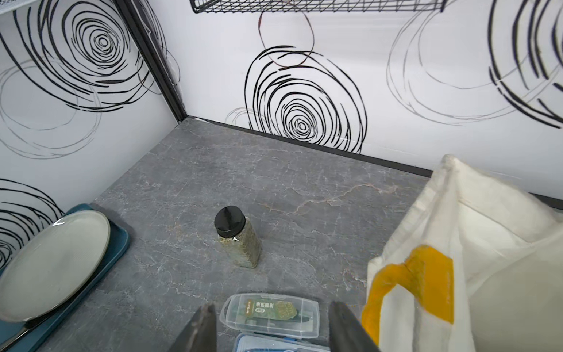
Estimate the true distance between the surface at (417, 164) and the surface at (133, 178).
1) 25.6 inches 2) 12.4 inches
1)

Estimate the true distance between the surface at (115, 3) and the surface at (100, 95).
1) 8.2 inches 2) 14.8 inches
1)

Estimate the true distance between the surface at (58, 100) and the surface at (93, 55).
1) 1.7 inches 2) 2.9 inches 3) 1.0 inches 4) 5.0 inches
4)

